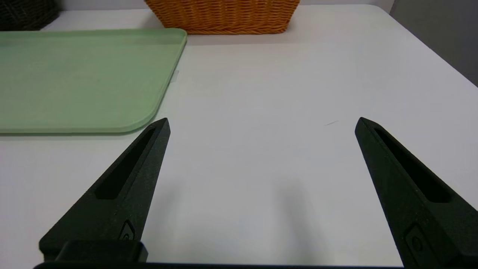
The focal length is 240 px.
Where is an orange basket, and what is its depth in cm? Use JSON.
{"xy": [206, 17], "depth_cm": 41.2}
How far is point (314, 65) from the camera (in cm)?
35.3
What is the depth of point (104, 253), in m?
0.056
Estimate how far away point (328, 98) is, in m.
0.297
